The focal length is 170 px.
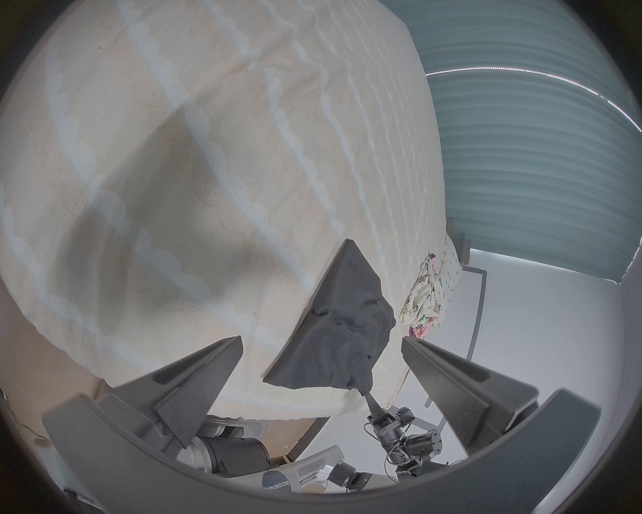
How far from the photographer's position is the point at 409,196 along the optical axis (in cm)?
41.3

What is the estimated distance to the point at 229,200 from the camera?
4.68 inches

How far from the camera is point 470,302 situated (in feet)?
3.987

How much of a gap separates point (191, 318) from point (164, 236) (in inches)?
2.52

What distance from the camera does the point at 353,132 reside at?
0.207 metres

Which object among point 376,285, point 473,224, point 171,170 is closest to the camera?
point 171,170

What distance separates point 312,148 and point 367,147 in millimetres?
124

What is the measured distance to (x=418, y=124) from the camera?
43.6 cm

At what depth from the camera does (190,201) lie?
0.098 m

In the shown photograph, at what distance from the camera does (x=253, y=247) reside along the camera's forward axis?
0.463 feet

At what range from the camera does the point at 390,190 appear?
0.317 metres

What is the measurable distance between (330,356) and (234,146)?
0.276 meters

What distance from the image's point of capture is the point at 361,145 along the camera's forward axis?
224 mm

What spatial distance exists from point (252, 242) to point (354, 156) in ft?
0.596

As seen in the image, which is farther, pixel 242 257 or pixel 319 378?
pixel 319 378

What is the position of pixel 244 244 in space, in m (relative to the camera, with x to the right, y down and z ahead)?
(-0.062, -0.011, 0.135)

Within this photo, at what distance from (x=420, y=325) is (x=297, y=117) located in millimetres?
788

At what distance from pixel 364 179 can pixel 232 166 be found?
0.191 meters

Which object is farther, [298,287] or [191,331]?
[298,287]

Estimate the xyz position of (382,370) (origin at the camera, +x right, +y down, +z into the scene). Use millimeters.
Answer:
(235, 427, 566)

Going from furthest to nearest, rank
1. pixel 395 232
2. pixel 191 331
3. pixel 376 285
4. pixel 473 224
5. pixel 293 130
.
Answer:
pixel 473 224 → pixel 395 232 → pixel 376 285 → pixel 293 130 → pixel 191 331

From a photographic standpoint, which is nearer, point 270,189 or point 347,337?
point 270,189

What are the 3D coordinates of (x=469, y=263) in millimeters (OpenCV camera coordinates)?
(1547, 57, 1460)
